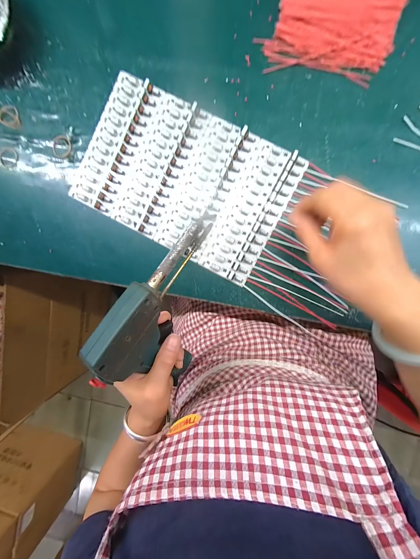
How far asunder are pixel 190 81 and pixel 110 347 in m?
0.360

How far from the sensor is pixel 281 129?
29.5 cm

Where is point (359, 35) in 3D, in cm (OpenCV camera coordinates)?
(19.0, -31.1, 27.3)

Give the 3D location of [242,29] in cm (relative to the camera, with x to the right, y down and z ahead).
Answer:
(4.4, -33.8, 28.9)

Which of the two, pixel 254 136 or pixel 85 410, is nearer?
pixel 254 136

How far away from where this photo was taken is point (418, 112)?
0.278m

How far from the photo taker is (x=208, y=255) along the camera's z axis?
0.314 metres

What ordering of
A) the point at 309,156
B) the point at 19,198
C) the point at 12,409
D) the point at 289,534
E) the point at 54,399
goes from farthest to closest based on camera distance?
the point at 54,399 → the point at 12,409 → the point at 19,198 → the point at 309,156 → the point at 289,534

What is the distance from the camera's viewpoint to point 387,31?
26.8cm

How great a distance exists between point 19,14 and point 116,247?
1.220 feet

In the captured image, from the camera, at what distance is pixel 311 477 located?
0.541ft

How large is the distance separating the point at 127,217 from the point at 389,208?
30.7 cm

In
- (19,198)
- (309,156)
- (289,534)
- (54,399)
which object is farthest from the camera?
(54,399)

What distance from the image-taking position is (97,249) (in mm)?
331

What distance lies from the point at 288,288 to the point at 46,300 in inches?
29.52

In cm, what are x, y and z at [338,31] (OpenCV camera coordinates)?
(16.6, -31.9, 27.5)

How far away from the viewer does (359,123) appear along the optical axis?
0.286 meters

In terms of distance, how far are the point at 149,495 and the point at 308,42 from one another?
53.2cm

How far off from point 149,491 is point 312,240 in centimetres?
26.5

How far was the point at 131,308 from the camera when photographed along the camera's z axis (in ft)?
0.601

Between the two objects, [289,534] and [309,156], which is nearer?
[289,534]

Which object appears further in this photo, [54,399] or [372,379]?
[54,399]

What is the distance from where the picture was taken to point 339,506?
14.9 cm
